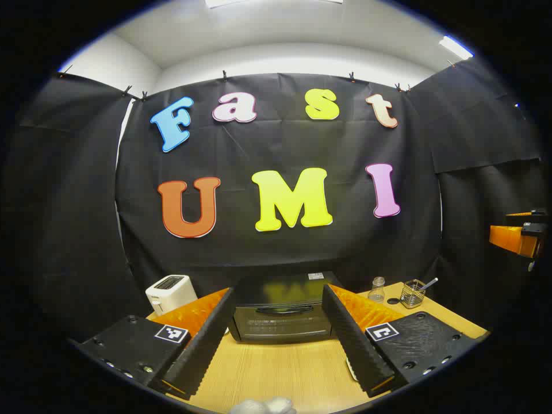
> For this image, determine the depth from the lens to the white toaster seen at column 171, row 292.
18.8 inches
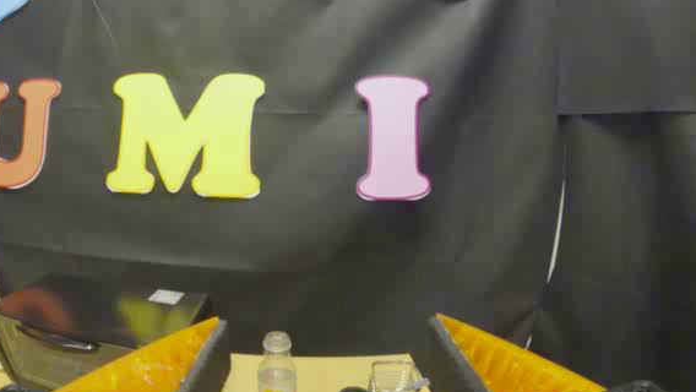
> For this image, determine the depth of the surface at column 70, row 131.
28.3 inches
